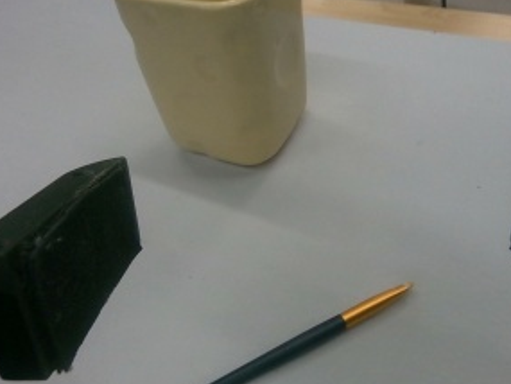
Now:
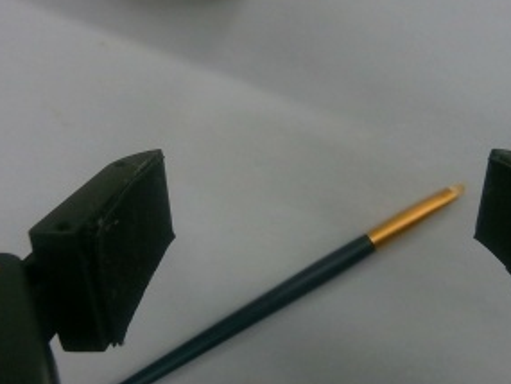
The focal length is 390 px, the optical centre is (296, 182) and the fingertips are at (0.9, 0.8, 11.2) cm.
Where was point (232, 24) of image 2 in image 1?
[261, 186]
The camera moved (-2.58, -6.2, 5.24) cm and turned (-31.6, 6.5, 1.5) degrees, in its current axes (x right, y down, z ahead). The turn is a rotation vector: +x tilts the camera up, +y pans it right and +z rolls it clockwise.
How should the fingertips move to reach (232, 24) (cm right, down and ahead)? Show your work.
Same point in image 1: (261, 186)
Lens distortion: small
Without the rotation = (261, 186) rotated by (31.6, -6.5, -1.5) degrees = (202, -53)
Disparity in y = -53 - 24 = -77 px
Pixels from centre = -53 - 182 = -235 px
Depth = (focal length * move down - pixels from centre * move ahead) / disparity = (390 * (-6.2) - (-235) * 5.24) / (-77) = (-2418 - (-1231.4)) / (-77) = -1186.6 / (-77) = 15.4 cm
Right of the camera = (x - centre x) * depth / focal length = (232 - 296) * 15.4 / 390 = -2.5 cm
Down from the camera = (y - centre y) * depth / focal length = (24 - 182) * 15.4 / 390 = -6.2 cm
Offset = (right, down, depth) - fingertips = (-2.5, -6.2, 15.4) - (0.9, 0.8, 11.2) = (-3.4, -7.0, 4.2) cm
Between the fingers? no
